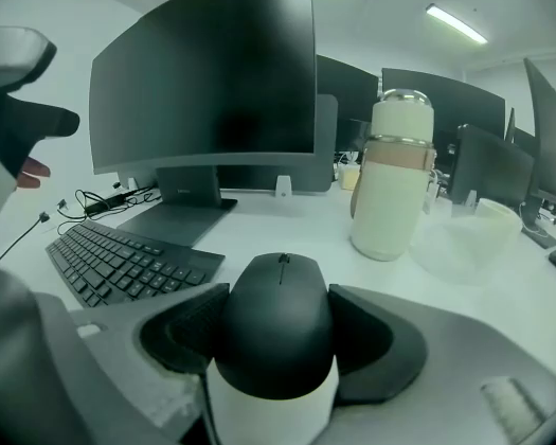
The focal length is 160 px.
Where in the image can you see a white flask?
[393,184]

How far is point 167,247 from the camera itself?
0.199 metres

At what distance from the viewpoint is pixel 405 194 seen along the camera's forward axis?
0.146 metres

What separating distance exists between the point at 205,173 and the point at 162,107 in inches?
5.58

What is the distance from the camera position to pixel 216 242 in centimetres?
24.1

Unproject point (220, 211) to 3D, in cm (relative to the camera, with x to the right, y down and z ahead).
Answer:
(-11.6, -2.2, 31.4)

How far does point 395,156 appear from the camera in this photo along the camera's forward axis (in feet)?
0.446

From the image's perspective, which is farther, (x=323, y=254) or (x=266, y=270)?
(x=323, y=254)

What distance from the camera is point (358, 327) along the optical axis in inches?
2.89

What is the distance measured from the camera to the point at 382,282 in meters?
0.167

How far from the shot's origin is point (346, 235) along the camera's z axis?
0.255 metres

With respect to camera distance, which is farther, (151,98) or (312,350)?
(151,98)

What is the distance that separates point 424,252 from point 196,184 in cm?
43.4

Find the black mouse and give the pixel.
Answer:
(278, 320)

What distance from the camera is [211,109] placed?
0.571ft

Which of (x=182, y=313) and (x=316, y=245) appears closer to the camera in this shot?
(x=182, y=313)

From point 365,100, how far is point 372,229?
70.6cm

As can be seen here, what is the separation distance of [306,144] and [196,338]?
0.677ft

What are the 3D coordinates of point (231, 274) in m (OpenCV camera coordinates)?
(-0.055, 0.063, 0.184)
